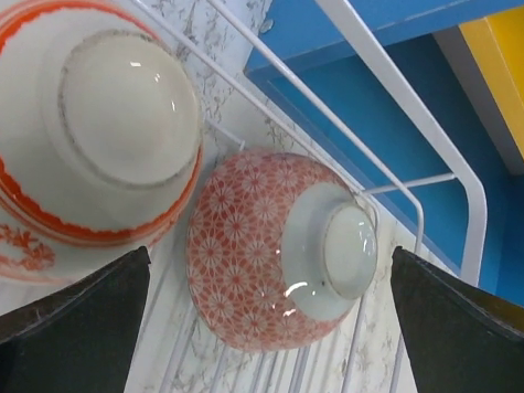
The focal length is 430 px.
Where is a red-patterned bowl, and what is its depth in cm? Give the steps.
Position in the image: (281, 240)
Endpoints: (281, 153), (281, 348)
Apparent size = 348 - 153 = 195 px
Real size ~ 9.7 cm
Depth = focal length * real size / apparent size = 430 * 9.7 / 195 = 21.4 cm
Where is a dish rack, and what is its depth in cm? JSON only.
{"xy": [340, 17], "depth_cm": 15.8}
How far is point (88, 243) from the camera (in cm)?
13.9
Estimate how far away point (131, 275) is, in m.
0.132
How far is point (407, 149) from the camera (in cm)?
41.0
